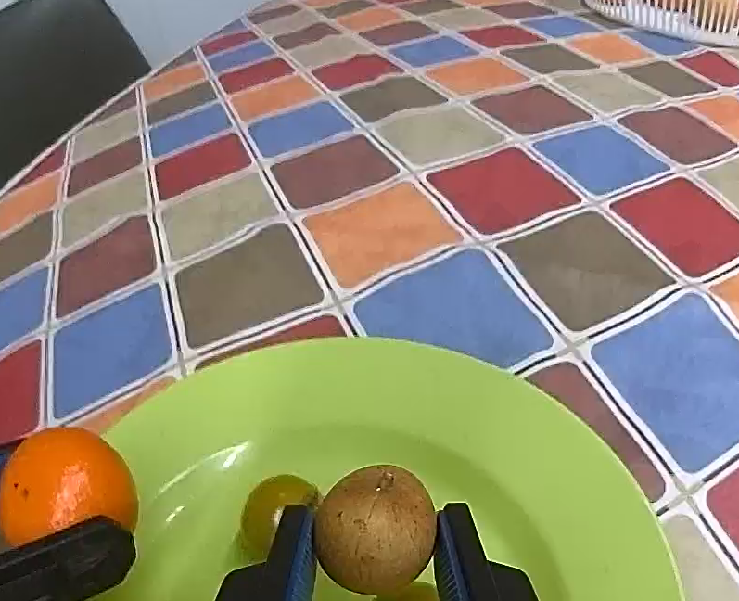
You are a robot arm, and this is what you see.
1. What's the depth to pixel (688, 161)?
12.4 in
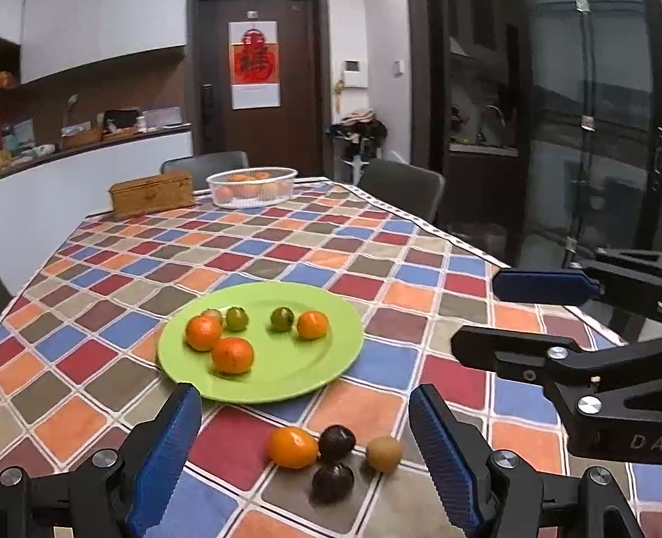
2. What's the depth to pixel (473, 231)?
91.1 in
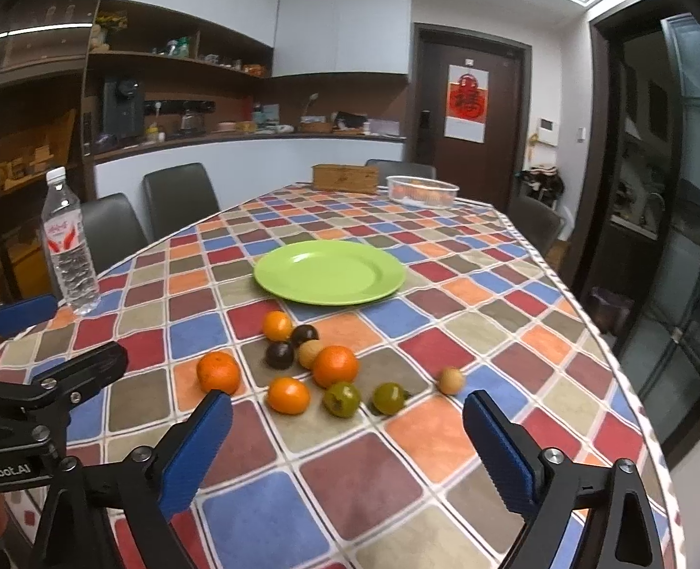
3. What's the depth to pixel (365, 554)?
4.9 in
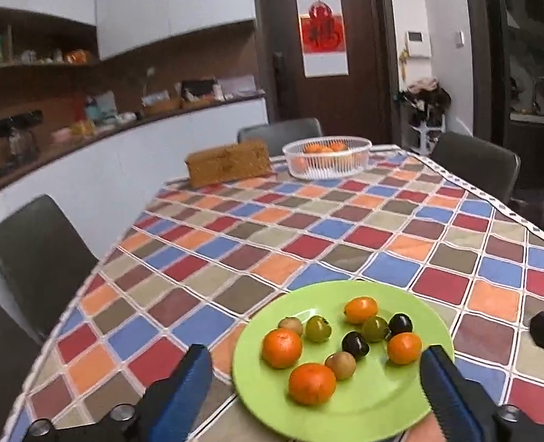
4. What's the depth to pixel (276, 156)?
50.0 in
